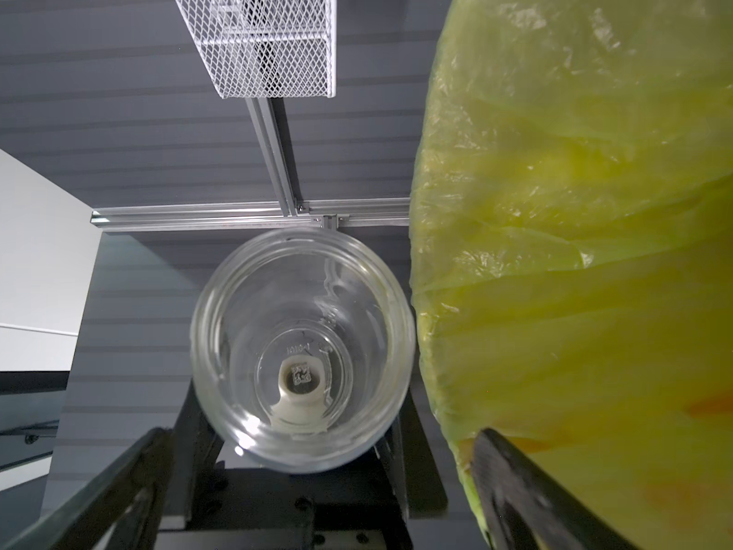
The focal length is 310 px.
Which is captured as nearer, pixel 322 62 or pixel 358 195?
pixel 322 62

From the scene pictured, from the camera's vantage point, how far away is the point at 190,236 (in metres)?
0.670

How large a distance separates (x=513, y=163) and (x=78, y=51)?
48.9 cm

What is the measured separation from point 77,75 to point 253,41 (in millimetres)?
330

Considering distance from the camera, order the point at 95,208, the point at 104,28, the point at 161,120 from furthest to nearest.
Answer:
the point at 95,208 → the point at 161,120 → the point at 104,28

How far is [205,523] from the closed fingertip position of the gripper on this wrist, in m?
0.060

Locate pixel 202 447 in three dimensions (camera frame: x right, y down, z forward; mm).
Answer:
(-65, 63, 114)

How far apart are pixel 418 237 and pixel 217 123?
0.392 meters

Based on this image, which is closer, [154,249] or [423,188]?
[423,188]

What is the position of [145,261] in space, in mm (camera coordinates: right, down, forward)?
(-506, -28, 642)

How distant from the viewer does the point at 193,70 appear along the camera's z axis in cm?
36.5

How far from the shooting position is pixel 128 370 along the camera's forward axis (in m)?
0.579

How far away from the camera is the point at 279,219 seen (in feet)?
2.237

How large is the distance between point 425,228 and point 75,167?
65.8 cm

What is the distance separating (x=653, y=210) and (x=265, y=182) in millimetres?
556

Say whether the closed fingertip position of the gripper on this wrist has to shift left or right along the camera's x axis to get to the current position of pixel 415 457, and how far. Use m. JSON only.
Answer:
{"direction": "right", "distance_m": 0.030}

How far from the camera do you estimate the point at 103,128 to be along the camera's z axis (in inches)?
16.93

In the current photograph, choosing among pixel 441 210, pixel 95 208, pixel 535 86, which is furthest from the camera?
pixel 95 208

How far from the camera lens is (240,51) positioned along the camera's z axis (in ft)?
0.726

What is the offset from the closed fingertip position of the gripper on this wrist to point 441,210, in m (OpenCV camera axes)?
(0.063, -0.092, 0.130)

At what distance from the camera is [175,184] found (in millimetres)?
579

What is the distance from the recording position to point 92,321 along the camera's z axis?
595 mm

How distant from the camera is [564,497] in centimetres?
7.5

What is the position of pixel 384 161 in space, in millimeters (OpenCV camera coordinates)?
(28, -193, 569)

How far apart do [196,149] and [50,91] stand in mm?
194

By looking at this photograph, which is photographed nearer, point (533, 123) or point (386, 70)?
point (533, 123)

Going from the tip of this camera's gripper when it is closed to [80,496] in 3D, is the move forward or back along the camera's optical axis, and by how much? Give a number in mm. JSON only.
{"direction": "back", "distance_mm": 37}
